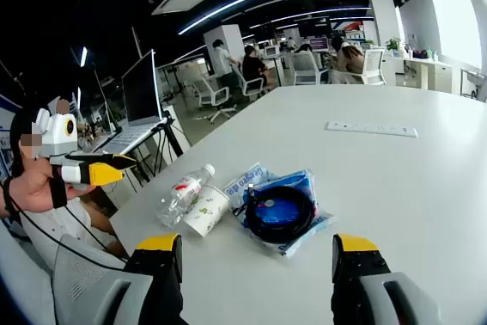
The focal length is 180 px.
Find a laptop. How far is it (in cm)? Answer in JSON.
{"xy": [140, 92], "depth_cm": 54.4}
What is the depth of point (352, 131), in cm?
46.4
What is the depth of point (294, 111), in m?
0.697
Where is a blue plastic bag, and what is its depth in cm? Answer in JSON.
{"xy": [301, 182], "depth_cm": 30.0}
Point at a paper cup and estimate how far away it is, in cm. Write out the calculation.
Position in the image: (208, 210)
Endpoints: (195, 203), (220, 219)
Apparent span = sqrt((220 - 195)^2 + (219 - 203)^2) = 30 px
Actual span ≈ 5.0 cm
Distance from the camera = focal length * actual span / apparent span = 180 * 5.0 / 30 = 30.0 cm
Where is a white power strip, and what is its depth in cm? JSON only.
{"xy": [371, 129], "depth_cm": 44.0}
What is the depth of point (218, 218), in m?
0.300
